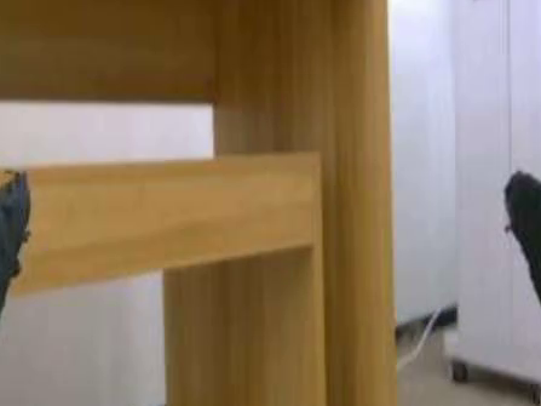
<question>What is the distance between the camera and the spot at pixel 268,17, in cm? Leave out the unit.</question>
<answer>96.9</answer>
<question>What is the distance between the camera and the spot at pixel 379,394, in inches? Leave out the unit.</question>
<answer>34.1</answer>
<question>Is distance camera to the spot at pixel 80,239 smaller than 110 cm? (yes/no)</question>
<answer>yes</answer>
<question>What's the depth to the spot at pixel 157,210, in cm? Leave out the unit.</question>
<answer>65.4</answer>
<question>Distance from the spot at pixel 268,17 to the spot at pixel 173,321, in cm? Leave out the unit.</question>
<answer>43.4</answer>
